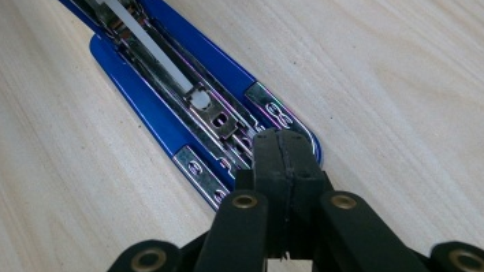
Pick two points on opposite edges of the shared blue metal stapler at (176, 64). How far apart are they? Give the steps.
Real size ~ 5.1 cm
Endpoints: (130, 104), (207, 38)
Apparent size = sqrt((207 - 130)**2 + (104 - 38)**2) = 101 px
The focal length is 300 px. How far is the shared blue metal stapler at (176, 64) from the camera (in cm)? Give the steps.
Depth = focal length * real size / apparent size = 300 * 5.1 / 101 = 15.1 cm
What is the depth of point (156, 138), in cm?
14.2
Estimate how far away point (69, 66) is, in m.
0.168
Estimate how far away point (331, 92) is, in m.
0.151
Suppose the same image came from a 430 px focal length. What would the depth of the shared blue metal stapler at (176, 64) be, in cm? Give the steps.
Depth = focal length * real size / apparent size = 430 * 5.1 / 101 = 21.7 cm
